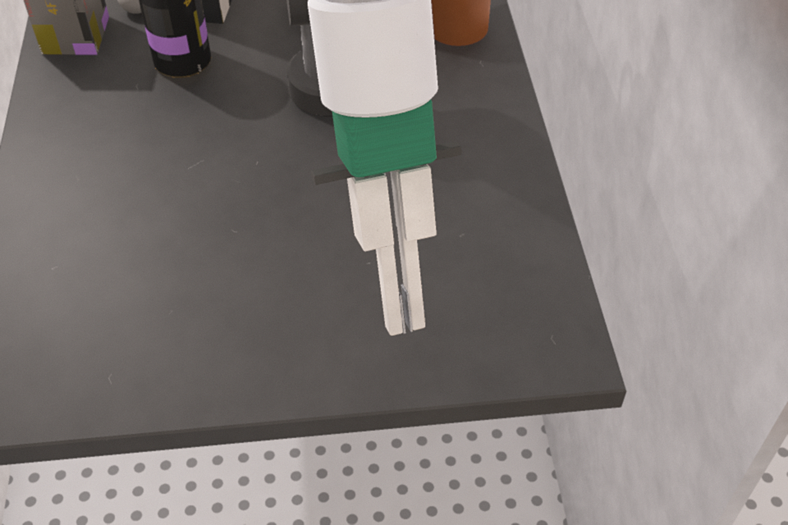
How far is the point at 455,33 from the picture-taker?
113.7 centimetres

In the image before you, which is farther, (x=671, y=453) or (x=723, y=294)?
(x=671, y=453)

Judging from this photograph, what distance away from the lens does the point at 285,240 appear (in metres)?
0.955

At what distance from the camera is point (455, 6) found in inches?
43.69

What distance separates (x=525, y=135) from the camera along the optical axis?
1.052 m

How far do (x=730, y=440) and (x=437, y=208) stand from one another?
0.384 metres

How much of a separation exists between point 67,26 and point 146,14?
11.8 centimetres

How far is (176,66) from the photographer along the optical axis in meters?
1.094

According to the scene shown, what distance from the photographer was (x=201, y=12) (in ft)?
3.521

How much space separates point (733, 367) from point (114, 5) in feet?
2.730

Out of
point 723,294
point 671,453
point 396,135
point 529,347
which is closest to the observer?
point 396,135

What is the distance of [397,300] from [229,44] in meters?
0.635

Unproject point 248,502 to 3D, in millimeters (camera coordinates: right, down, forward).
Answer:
(-268, 442, 1803)

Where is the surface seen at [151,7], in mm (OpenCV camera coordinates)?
(-257, -270, 1038)

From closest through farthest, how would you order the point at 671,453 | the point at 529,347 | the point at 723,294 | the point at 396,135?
the point at 396,135 < the point at 529,347 < the point at 723,294 < the point at 671,453

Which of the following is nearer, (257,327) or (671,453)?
(257,327)

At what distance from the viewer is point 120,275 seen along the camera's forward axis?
0.927 m

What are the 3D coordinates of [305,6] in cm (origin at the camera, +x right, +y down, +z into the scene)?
(-8.7, -25.3, 96.8)

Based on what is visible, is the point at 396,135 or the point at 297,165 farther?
the point at 297,165

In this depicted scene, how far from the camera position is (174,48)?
42.36 inches

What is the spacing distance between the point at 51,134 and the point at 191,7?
7.99 inches

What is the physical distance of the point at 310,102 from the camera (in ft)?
3.465

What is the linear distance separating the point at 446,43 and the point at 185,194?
0.368 m
